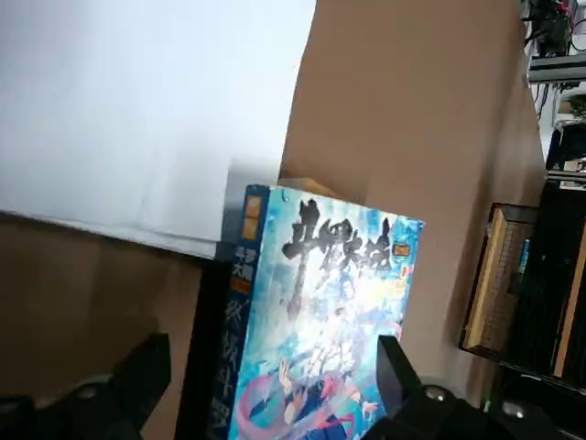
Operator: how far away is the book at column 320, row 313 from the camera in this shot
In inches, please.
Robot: 7.0
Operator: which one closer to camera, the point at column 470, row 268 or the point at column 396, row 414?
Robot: point at column 396, row 414
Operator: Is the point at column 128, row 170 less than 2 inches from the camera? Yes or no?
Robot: No.
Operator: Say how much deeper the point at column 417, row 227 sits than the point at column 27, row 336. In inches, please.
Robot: 5.1
